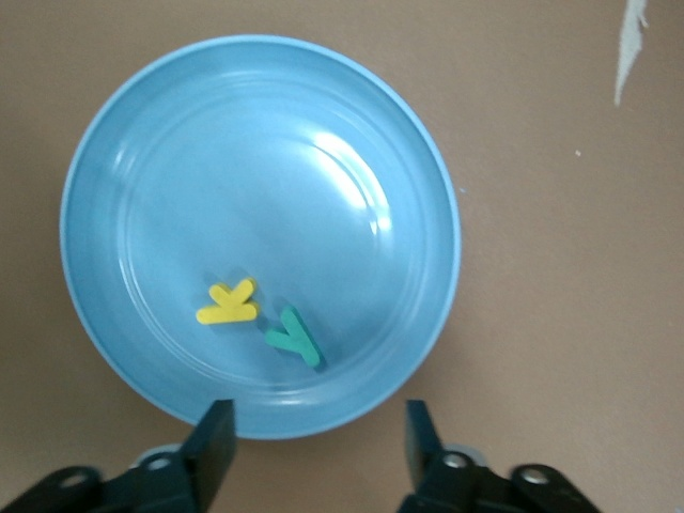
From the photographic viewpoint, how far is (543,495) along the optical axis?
0.314ft

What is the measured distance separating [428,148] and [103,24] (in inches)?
7.11

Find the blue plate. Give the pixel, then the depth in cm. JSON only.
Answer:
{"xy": [160, 160], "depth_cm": 21.1}

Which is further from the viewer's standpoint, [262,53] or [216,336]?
[216,336]

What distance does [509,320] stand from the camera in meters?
0.229

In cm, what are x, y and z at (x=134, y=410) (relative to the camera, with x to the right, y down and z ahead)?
(-12.6, 8.9, 24.5)

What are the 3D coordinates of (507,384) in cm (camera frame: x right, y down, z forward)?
(9.2, 7.0, 23.4)

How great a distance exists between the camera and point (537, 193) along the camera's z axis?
21.8cm

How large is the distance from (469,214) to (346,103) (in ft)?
0.282

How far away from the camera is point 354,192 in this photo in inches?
8.38

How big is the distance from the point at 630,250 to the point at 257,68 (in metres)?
0.215

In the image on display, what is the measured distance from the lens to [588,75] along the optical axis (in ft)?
0.684

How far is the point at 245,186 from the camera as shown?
214mm

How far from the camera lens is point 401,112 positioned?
19.3 cm

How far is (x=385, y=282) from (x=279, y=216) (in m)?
0.065

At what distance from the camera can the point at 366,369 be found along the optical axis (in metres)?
0.217

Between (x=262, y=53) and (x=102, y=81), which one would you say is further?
(x=102, y=81)

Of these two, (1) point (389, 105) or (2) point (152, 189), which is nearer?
(1) point (389, 105)
